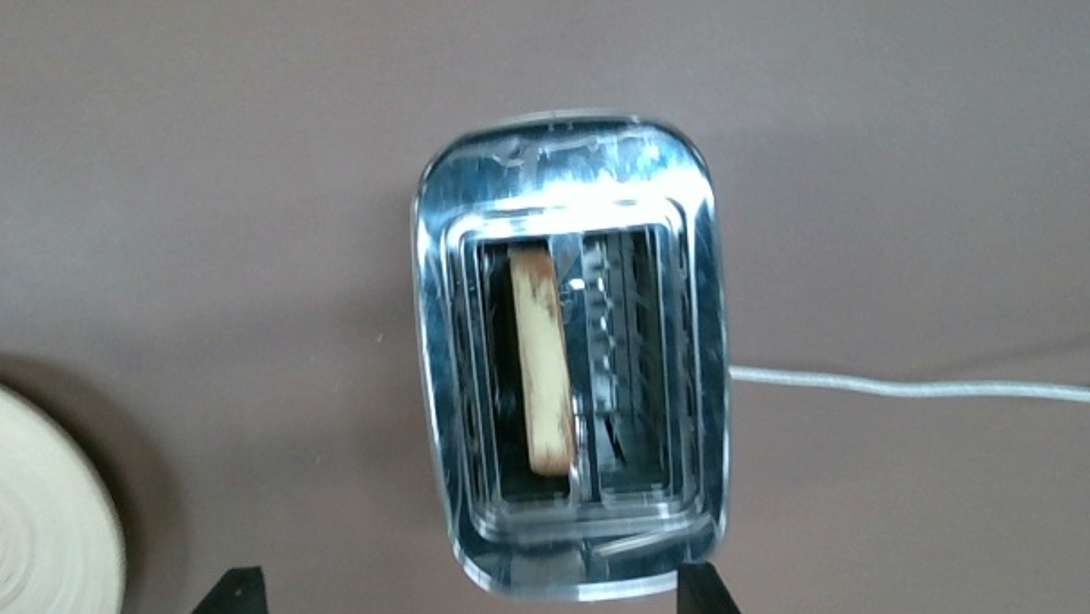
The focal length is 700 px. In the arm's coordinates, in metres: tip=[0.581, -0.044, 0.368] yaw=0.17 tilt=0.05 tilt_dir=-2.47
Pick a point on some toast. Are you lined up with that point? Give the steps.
Toast: pixel (545, 361)
Spot straight below the gripper: (510, 384)
Error right in the picture ≈ 0.019 m
Error up in the picture ≈ 0.021 m
Picture right, in the arm's axes = (cos(yaw), sin(yaw)) = (cos(0.17), sin(0.17)) = (0.986, 0.169)
Picture up, in the arm's axes = (-sin(yaw), cos(yaw)) = (-0.169, 0.986)
Move = error right × picture right + error up × picture up = 0.019 × (0.986, 0.169) + 0.021 × (-0.169, 0.986) = (0.015, 0.024) m
Goal = tip + move = (0.581, -0.044) + (0.015, 0.024) = (0.596, -0.020) m
Distance to move = √(0.015² + 0.024²) = 0.028 m
Lined up (within 0.02 m)? 0.028 ≥ 0.02, so no
